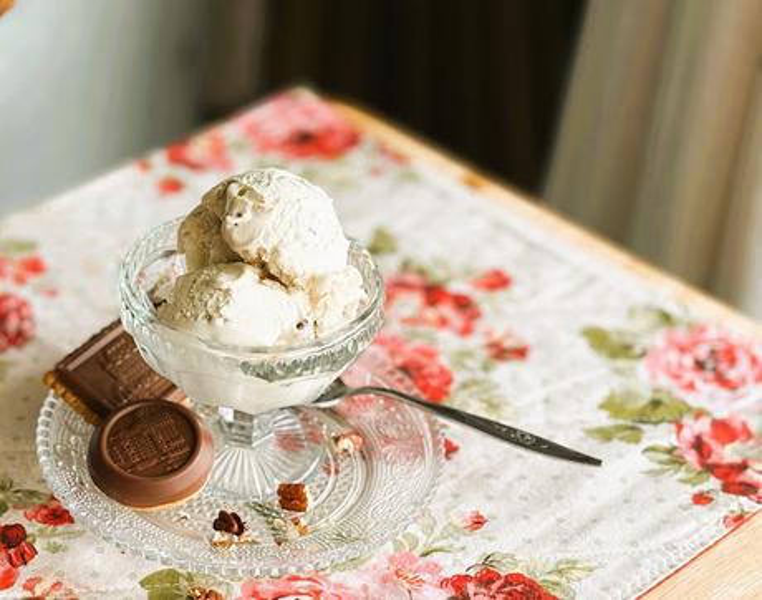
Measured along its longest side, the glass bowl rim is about 10 centimetres.
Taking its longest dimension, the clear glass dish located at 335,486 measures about 15 centimetres.
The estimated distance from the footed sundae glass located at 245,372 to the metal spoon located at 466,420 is 12 centimetres.
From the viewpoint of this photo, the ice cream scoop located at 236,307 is 73 centimetres away.
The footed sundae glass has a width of 11 centimetres.
